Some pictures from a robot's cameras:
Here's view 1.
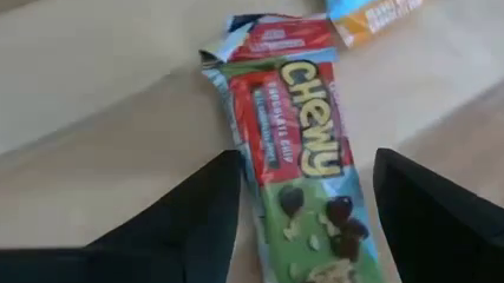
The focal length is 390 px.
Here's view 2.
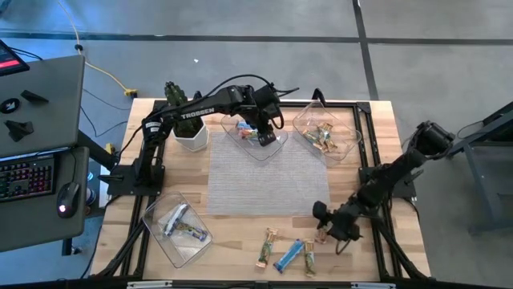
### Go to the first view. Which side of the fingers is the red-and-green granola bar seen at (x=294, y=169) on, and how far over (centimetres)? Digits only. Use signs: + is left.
0.4

